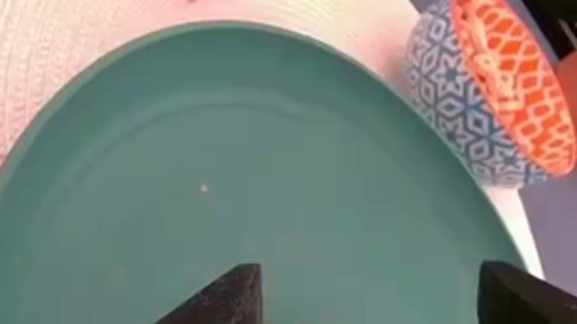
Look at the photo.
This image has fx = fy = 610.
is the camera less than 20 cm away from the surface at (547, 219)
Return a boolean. false
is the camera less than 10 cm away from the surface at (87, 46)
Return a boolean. false
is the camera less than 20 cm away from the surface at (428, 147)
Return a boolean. false
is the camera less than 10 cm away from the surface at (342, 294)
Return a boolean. false
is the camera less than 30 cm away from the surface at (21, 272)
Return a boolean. true
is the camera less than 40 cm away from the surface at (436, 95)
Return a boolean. true
